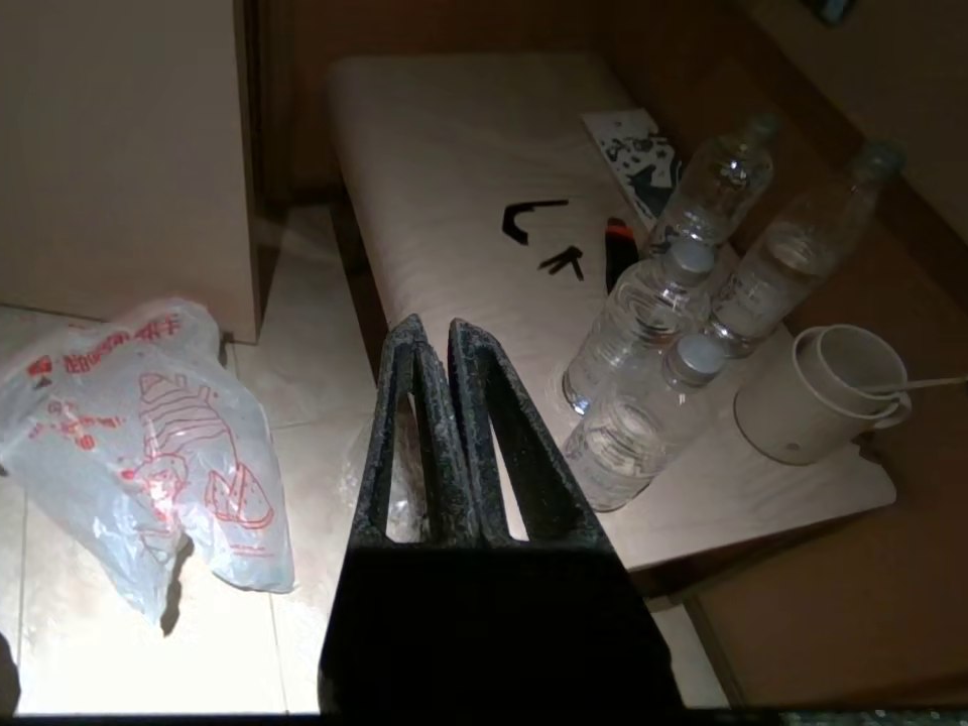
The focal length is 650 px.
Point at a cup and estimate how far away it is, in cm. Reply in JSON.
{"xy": [824, 393], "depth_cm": 52.3}
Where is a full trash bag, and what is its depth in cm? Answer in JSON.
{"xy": [140, 445], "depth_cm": 85.5}
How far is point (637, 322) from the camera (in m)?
0.49
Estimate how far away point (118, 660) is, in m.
0.79
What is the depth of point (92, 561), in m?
0.85
